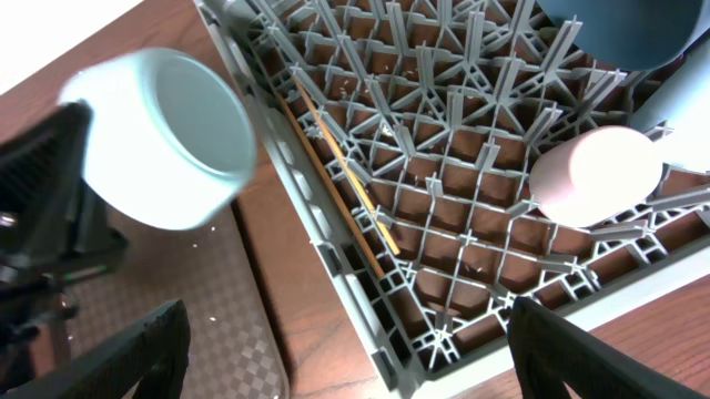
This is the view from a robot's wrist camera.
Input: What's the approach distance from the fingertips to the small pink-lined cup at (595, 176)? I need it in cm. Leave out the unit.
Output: 16.1
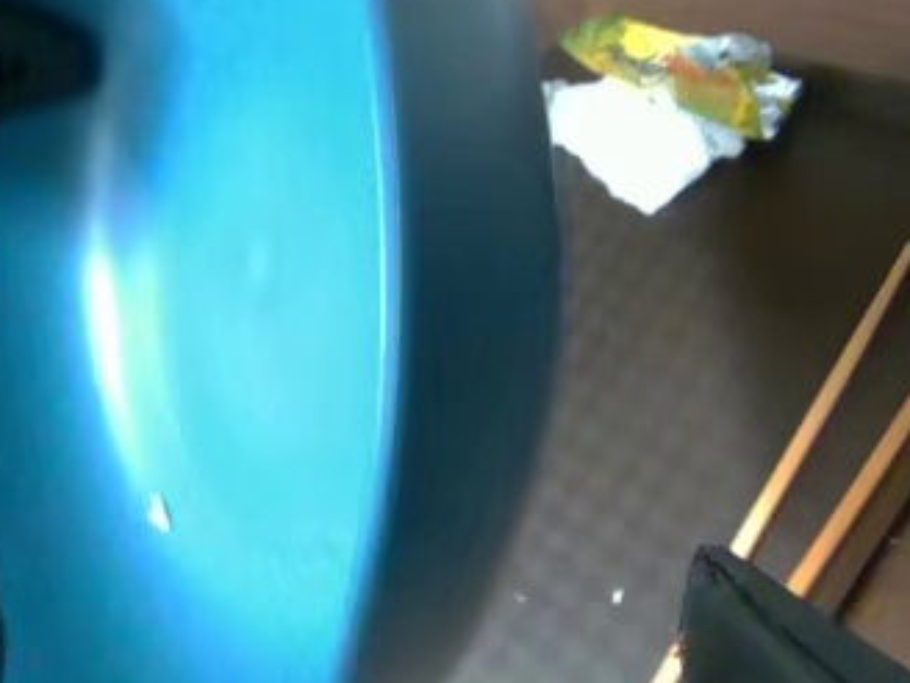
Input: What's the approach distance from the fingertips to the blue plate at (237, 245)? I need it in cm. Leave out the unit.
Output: 11.0
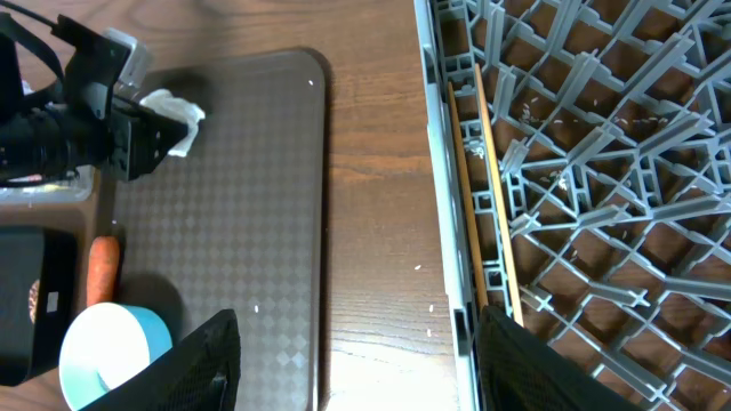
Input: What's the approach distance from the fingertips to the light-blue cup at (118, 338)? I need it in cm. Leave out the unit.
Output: 23.9
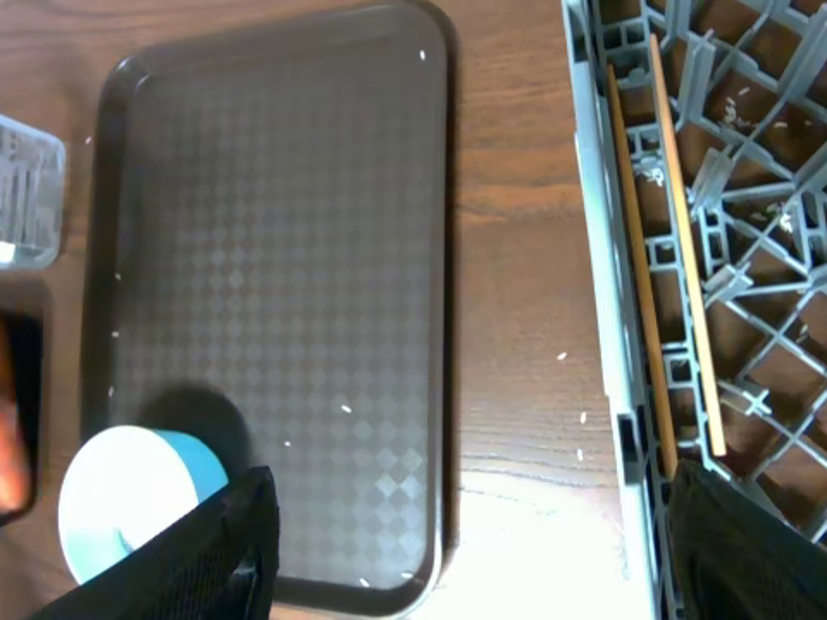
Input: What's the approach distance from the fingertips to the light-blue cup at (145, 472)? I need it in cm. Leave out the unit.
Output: 25.2
